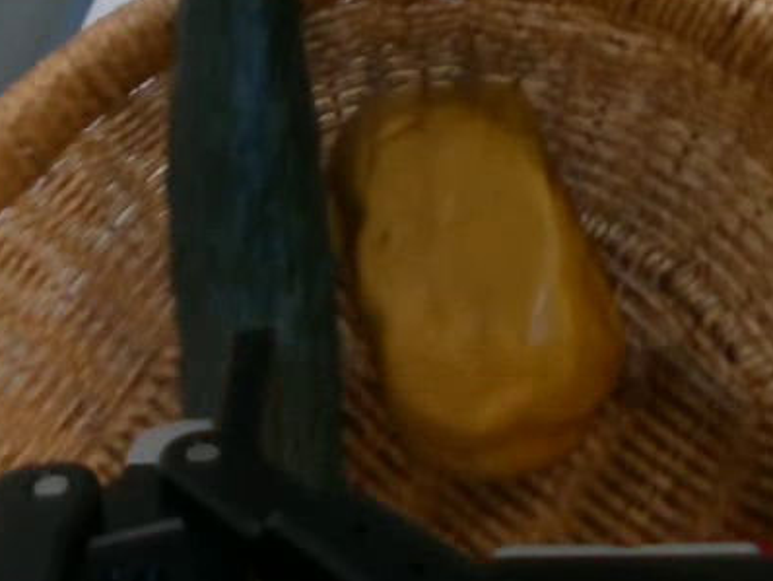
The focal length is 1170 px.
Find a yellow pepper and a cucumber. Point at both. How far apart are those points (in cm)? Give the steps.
Yellow pepper: at (480, 278), depth: about 25.3 cm
Cucumber: at (247, 82), depth: about 24.2 cm
Offset across the image: about 6.5 cm
Depth offset = 25.3 - 24.2 = 1.1 cm
Distance = sqrt(offset across the image^2 + depth offset^2) = sqrt(6.5^2 + 1.1^2) = 6.6 cm
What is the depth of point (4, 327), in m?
0.30
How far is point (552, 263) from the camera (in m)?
0.25
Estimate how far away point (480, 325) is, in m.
0.25
